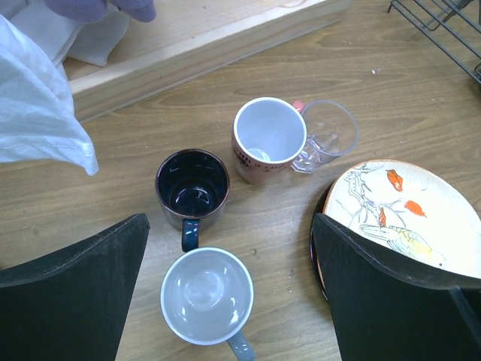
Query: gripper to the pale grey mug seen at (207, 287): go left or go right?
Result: Left
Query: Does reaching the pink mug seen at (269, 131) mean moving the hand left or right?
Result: Right
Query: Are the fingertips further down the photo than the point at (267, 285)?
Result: No
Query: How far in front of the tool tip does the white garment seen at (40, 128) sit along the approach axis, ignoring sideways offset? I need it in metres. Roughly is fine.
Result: 0.03 m
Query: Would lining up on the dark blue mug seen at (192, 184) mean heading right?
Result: No
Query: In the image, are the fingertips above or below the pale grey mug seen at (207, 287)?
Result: Above
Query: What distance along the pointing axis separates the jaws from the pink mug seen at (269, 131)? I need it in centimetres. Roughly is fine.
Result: 17 cm
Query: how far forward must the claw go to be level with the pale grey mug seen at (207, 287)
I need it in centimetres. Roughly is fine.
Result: 3 cm
